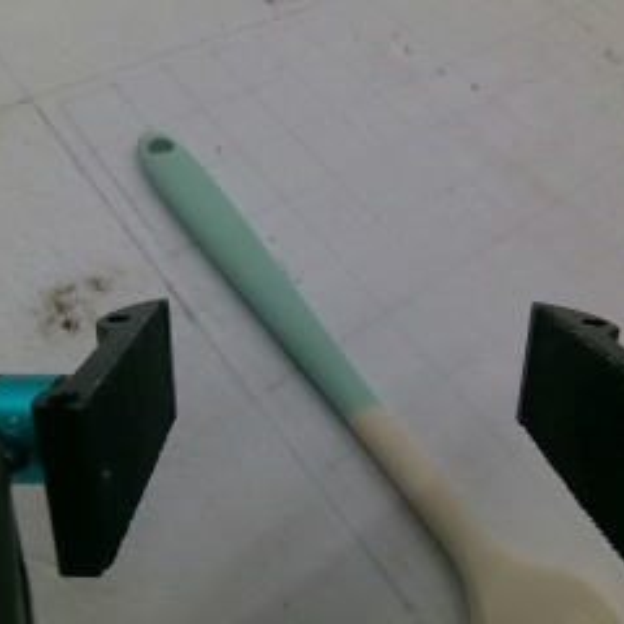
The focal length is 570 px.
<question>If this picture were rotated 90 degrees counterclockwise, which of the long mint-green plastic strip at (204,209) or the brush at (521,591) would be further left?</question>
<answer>The long mint-green plastic strip</answer>
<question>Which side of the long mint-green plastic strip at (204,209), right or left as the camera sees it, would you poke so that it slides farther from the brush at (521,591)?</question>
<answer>Right</answer>
